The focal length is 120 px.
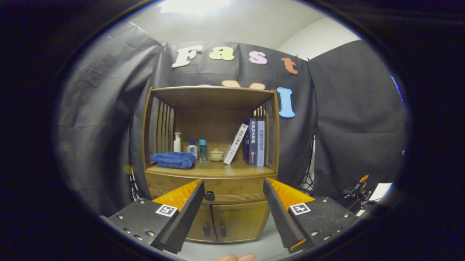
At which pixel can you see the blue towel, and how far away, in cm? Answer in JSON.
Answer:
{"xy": [173, 160], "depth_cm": 44.4}

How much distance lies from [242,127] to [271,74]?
70.3 cm

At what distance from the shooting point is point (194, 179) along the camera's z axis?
38.9cm

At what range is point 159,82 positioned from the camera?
711mm

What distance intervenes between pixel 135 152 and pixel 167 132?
0.40m

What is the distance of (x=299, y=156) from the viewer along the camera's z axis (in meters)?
0.96

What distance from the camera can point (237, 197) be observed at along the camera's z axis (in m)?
0.41

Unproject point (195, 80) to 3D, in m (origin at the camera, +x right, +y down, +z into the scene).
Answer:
(-0.312, -0.494, 0.794)

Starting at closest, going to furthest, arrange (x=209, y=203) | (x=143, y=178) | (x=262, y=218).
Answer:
(x=209, y=203) → (x=262, y=218) → (x=143, y=178)

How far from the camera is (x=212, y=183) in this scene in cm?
39.6

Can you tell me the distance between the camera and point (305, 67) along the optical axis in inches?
39.45

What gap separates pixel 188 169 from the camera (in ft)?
1.54

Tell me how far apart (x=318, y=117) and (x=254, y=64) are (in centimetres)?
85.1

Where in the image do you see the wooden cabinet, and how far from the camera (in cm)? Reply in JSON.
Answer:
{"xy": [212, 163], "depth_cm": 62.1}

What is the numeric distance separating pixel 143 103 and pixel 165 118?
1.183 feet

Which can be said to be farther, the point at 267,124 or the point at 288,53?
the point at 288,53

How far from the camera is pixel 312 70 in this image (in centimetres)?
98.8

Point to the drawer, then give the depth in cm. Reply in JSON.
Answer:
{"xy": [233, 190], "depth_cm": 40.8}

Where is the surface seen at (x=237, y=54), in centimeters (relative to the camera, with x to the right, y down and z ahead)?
(2.3, -86.7, 85.8)

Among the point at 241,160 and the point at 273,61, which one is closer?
the point at 241,160
